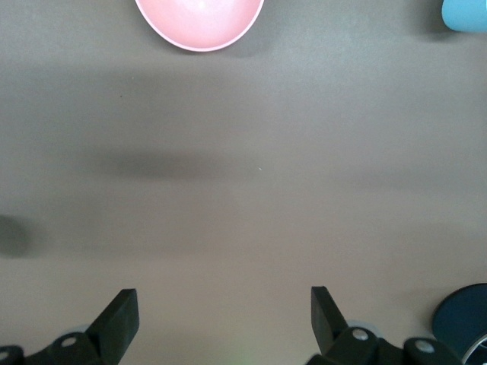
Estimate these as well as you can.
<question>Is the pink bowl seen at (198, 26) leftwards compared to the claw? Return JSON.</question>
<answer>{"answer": true}</answer>
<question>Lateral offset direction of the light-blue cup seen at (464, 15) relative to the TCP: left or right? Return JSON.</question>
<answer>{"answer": "right"}</answer>
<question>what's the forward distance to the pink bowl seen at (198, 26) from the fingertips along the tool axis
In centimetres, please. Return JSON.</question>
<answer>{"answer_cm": 19.5}</answer>
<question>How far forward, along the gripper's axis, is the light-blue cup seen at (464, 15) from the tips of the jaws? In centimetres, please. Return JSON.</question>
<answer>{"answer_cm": 17.9}</answer>
